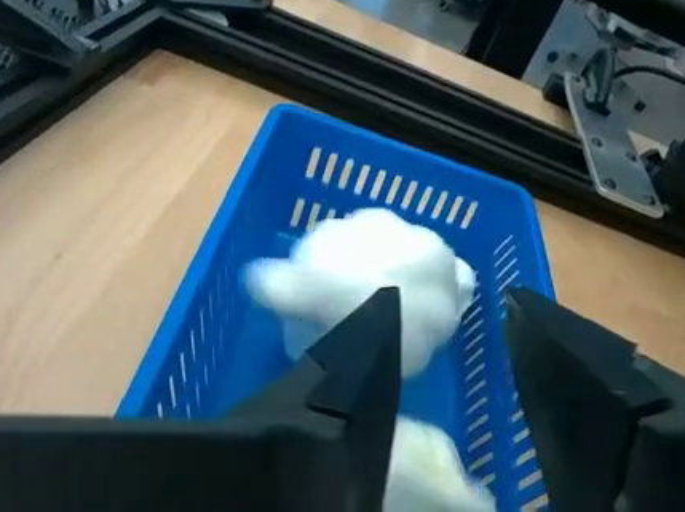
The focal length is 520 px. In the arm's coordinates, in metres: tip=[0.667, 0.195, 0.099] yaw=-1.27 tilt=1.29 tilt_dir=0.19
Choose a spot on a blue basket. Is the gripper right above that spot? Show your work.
Blue basket: at (324, 169)
Going straight down, the gripper lands at: (345, 504)
Error right in the picture ≈ -0.032 m
Error up in the picture ≈ 0.108 m
Picture right, in the arm's axes = (cos(yaw), sin(yaw)) = (cos(-1.27), sin(-1.27)) = (0.296, -0.955)
Picture up, in the arm's axes = (-sin(yaw), cos(yaw)) = (0.955, 0.296)
Move = error right × picture right + error up × picture up = -0.032 × (0.296, -0.955) + 0.108 × (0.955, 0.296) = (0.094, 0.063) m
Goal = tip + move = (0.667, 0.195) + (0.094, 0.063) = (0.761, 0.258) m
Distance to move = √(0.094² + 0.063²) = 0.113 m
Lined up (within 0.02 m)? 0.113 ≥ 0.02, so no
